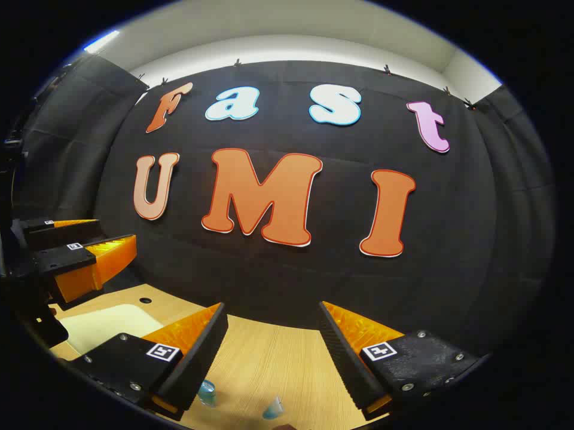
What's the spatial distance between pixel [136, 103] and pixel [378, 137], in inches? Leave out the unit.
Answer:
52.5
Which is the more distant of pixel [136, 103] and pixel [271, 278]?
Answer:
pixel [136, 103]
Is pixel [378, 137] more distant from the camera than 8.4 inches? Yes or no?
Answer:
Yes.
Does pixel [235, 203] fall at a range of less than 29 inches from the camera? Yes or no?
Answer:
Yes.
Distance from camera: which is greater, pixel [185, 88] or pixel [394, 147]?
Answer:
pixel [185, 88]
